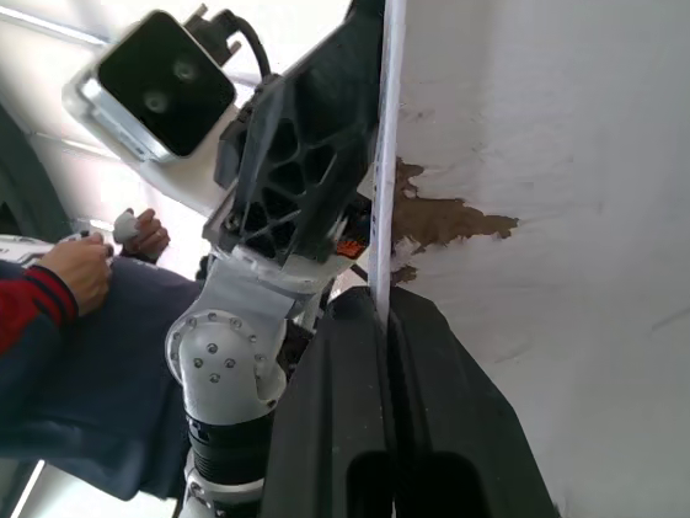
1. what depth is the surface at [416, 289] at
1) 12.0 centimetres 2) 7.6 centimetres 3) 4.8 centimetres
1)
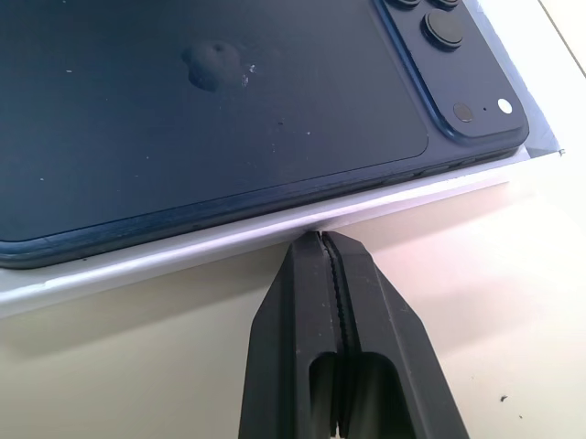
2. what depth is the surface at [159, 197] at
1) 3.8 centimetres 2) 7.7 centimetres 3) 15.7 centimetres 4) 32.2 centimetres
2)
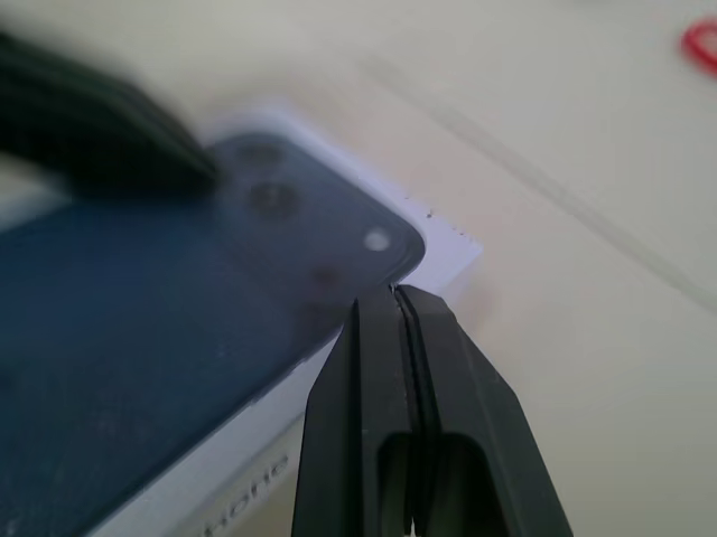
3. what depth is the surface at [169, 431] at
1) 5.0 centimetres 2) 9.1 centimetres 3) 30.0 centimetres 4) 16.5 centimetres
2)
